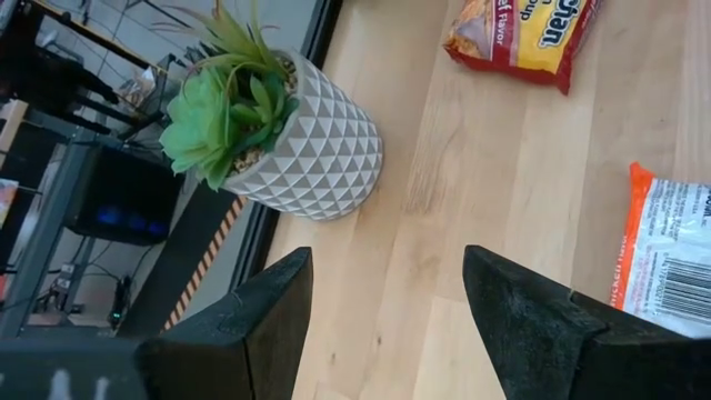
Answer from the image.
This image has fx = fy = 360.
Input: Please tell me whether point (634, 175) or point (199, 75) is farther from the camera.
(A) point (199, 75) (B) point (634, 175)
Output: (A) point (199, 75)
Input: does point (82, 168) exceed 310 cm in distance from the camera
(A) Yes (B) No
Output: (B) No
Input: Tell me the distance from the viewpoint to point (164, 116).
(A) 258 cm (B) 166 cm
Output: (A) 258 cm
